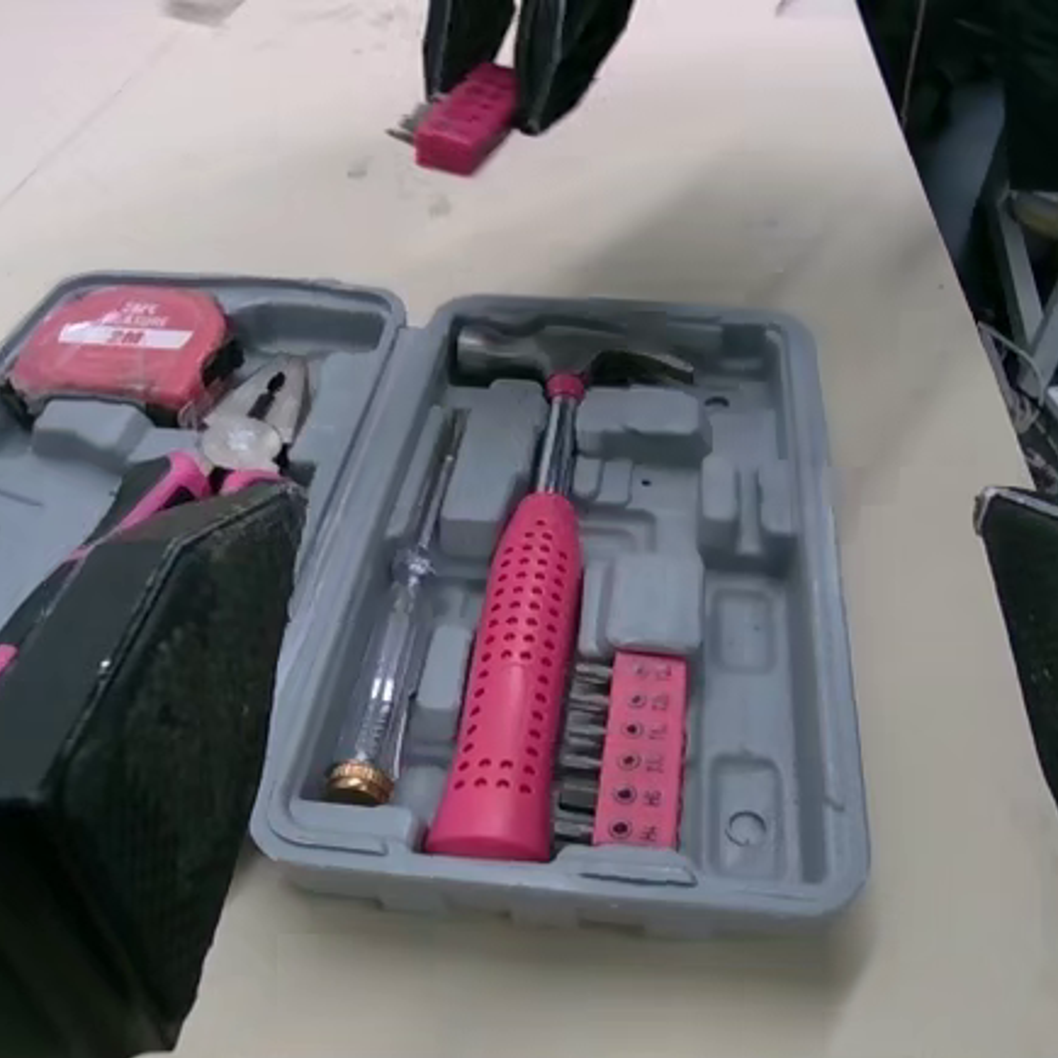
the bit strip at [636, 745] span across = 0.6 inches
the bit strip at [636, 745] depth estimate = 7.8 inches
